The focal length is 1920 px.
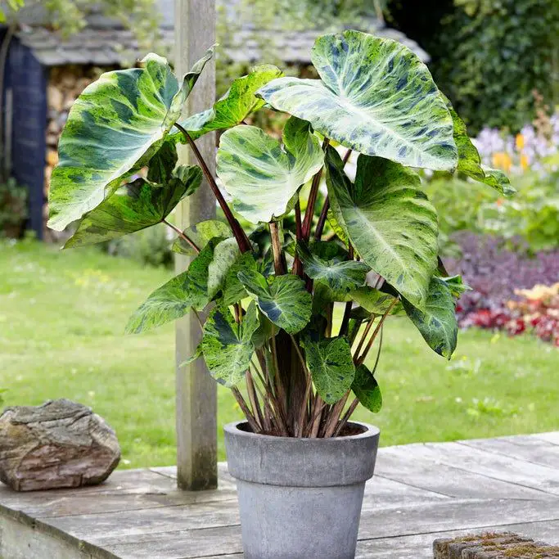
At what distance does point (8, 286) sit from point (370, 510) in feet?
30.4

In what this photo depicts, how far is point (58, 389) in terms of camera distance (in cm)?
971

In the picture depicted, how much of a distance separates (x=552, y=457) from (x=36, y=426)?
78.4 inches

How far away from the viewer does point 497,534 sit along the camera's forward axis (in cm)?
476

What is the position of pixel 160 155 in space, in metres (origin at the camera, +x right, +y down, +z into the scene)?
(-0.32, -0.34, 5.24)

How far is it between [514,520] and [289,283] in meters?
1.36

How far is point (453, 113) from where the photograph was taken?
4.89 m

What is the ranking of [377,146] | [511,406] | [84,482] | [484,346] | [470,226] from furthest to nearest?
[470,226], [484,346], [511,406], [84,482], [377,146]

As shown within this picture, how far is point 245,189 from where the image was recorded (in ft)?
14.5

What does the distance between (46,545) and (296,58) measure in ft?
47.9

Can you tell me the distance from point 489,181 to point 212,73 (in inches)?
54.1

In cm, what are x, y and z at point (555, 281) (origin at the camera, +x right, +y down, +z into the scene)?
(188, 1, 1308)

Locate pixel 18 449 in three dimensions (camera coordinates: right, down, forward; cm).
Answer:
(-83, 54, 613)

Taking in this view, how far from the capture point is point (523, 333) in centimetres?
1239

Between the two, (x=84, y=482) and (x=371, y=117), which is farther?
(x=84, y=482)

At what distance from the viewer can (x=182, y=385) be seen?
6.15 metres

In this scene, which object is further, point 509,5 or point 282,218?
point 509,5

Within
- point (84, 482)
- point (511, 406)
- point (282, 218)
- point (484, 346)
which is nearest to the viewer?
point (282, 218)

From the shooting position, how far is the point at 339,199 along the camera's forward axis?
4478mm

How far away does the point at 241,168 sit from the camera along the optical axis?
4.56 m

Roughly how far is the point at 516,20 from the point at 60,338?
11.2m

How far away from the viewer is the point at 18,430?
6.14 m
